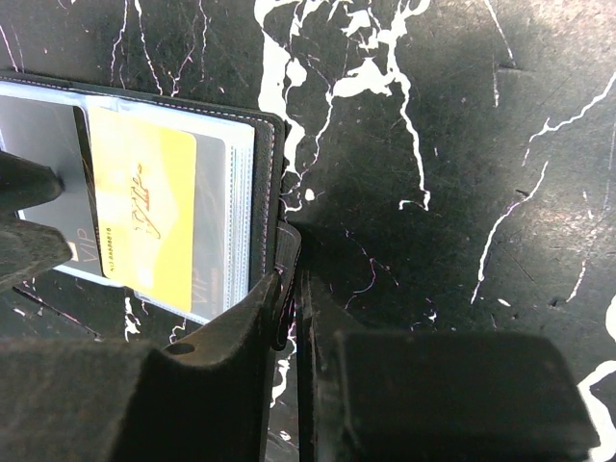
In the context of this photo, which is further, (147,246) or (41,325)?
(41,325)

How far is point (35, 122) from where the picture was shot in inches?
6.88

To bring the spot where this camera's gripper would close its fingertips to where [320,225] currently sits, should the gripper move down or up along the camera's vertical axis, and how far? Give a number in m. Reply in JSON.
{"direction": "up", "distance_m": 0.020}

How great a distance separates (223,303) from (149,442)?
13.7cm

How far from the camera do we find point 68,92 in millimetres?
164

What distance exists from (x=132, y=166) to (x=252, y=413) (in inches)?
4.67

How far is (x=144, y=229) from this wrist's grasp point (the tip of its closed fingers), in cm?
7.1

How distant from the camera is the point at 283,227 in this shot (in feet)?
0.500

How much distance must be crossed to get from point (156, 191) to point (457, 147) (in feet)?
0.386

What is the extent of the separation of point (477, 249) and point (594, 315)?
42 mm

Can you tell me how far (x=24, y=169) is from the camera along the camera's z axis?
0.542 feet

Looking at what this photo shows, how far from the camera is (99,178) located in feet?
0.553

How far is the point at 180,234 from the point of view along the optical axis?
0.162 metres

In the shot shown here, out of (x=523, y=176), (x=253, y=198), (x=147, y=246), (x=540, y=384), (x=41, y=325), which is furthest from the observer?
(x=41, y=325)

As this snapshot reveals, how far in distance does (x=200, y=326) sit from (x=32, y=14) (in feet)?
0.525

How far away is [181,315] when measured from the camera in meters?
0.184

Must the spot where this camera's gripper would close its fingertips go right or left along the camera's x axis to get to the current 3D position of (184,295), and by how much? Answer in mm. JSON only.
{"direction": "left", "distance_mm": 50}

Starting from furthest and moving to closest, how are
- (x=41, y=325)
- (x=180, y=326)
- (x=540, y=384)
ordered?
(x=41, y=325) > (x=180, y=326) > (x=540, y=384)

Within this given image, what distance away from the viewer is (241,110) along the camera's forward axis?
0.457 ft

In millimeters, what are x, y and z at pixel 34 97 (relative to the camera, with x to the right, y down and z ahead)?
(-127, -63, 173)

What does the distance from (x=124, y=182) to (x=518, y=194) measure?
0.152 metres

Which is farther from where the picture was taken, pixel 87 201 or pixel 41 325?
pixel 41 325

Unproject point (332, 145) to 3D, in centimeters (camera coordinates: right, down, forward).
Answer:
(0.8, -3.1, 13.4)

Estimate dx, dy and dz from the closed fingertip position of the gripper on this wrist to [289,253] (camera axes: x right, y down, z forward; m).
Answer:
(0.000, -0.009, 0.005)

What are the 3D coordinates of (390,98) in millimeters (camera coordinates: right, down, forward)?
(26, -43, 120)

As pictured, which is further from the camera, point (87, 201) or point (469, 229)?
point (87, 201)

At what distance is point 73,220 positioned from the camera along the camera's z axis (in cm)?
18.6
